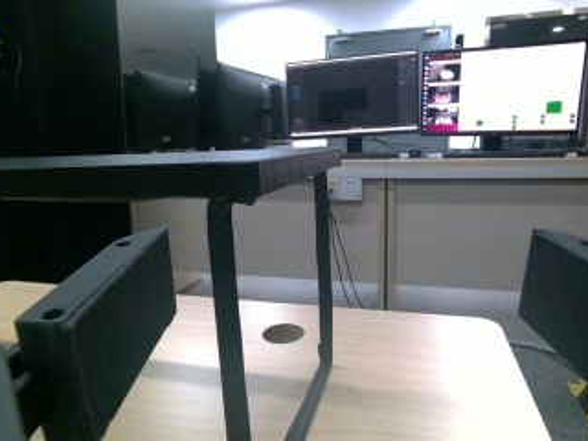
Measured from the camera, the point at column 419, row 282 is 166 cm away.
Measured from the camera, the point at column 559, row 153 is 166 cm away.
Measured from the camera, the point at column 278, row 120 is 212 cm away.
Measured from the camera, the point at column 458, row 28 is 440 cm away.
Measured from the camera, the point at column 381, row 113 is 215 cm away.
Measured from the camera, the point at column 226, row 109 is 168 cm away.
